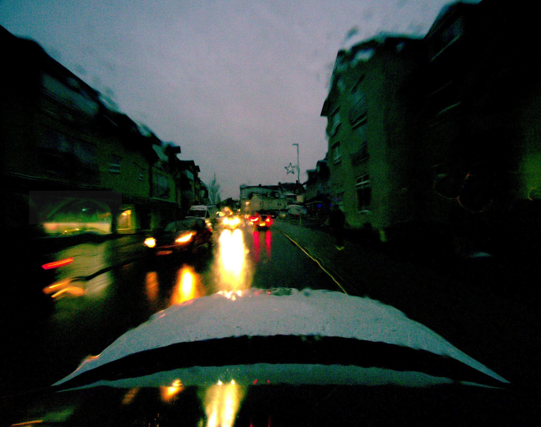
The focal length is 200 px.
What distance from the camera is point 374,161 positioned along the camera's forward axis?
1170 centimetres

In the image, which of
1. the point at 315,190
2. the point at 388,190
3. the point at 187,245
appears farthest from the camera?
the point at 315,190

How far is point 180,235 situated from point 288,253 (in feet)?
13.3

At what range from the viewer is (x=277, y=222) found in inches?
763

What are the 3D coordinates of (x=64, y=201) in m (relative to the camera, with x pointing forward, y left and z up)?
(10.18, 10.54, 0.56)

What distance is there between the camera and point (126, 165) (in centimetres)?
1499

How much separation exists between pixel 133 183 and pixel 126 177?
807 mm

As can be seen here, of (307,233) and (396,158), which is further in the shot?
(307,233)

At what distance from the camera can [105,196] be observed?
1277cm

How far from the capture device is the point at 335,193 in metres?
17.3

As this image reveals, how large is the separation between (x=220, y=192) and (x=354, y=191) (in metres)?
22.9

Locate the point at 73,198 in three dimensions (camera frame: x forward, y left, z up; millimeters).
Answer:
(10707, 10600, 709)

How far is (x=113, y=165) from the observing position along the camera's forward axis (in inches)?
549

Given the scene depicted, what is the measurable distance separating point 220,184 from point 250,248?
24577mm

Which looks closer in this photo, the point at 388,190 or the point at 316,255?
the point at 316,255

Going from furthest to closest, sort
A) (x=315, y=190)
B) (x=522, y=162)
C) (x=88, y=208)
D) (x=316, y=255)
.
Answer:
(x=315, y=190), (x=88, y=208), (x=316, y=255), (x=522, y=162)

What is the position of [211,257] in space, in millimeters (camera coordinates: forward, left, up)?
(7250, 2263, -1589)

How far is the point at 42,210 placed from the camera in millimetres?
9198

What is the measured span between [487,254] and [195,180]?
36529 millimetres

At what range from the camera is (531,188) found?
3956mm

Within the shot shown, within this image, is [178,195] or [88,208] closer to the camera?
[88,208]

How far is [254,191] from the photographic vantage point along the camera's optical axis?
250ft

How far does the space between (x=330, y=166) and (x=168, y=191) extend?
16.7 m
